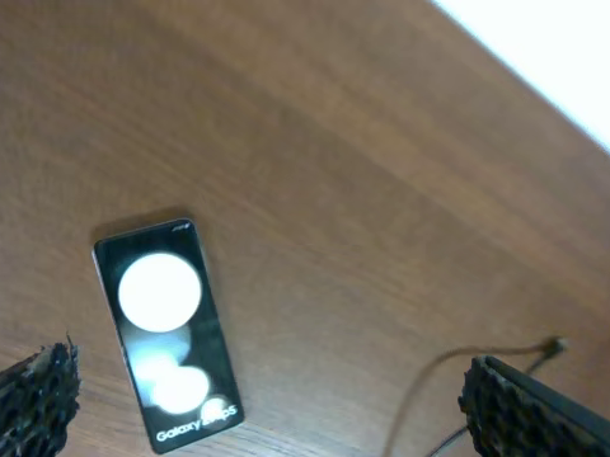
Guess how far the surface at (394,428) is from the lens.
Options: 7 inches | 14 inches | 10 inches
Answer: 14 inches
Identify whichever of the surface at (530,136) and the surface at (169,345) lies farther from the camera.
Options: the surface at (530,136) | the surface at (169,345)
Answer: the surface at (530,136)
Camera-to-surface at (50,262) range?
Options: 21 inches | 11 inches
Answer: 11 inches
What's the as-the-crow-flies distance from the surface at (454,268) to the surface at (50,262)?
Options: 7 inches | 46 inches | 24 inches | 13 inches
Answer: 13 inches
